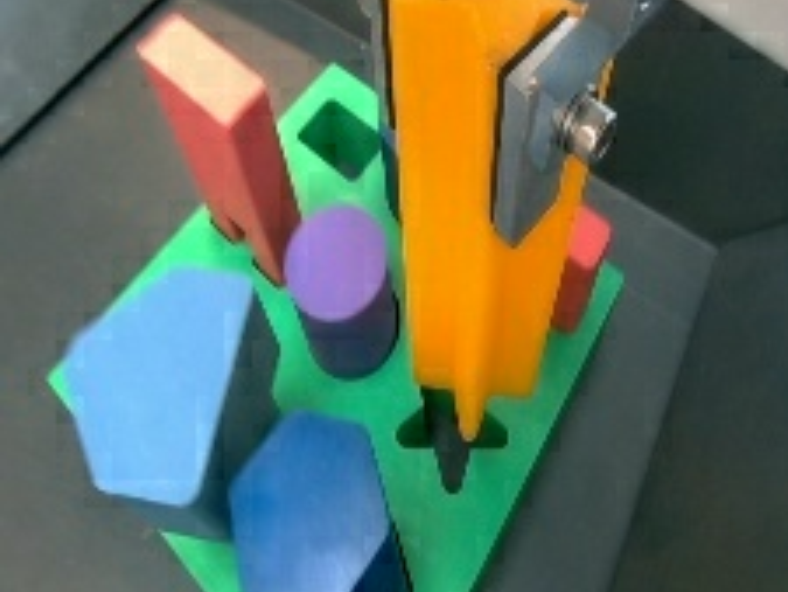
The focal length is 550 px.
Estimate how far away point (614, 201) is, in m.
0.397
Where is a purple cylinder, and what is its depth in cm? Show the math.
Pixel: (337, 267)
Edges: (296, 304), (391, 280)
Apparent size = sqrt((391 - 296)^2 + (304 - 280)^2) = 98 px
Real size: about 4.5 cm
Distance = focal length * real size / apparent size = 550 * 4.5 / 98 = 25.3 cm
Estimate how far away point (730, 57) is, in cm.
31.4
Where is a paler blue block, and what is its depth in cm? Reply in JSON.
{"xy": [169, 387], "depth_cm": 18.1}
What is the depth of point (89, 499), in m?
0.316
